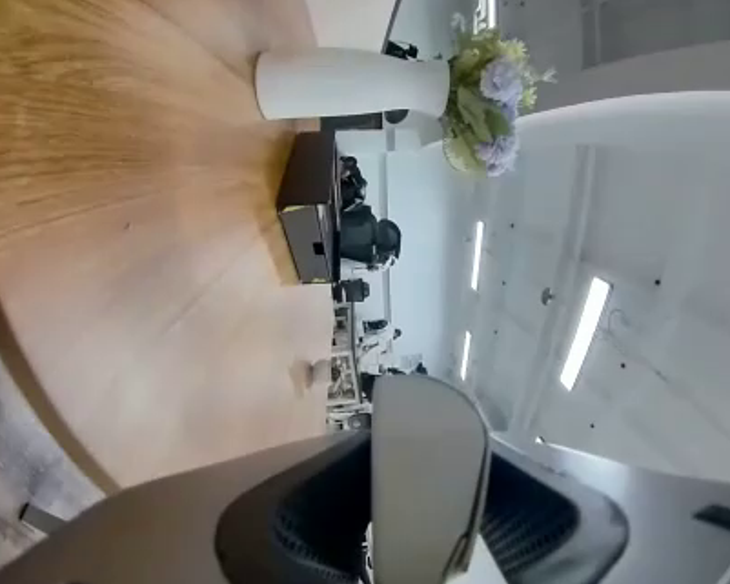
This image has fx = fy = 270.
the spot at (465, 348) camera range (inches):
225.0
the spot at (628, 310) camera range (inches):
82.3
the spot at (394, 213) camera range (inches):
196.8
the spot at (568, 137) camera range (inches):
79.6
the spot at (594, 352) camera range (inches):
102.7
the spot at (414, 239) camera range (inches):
204.8
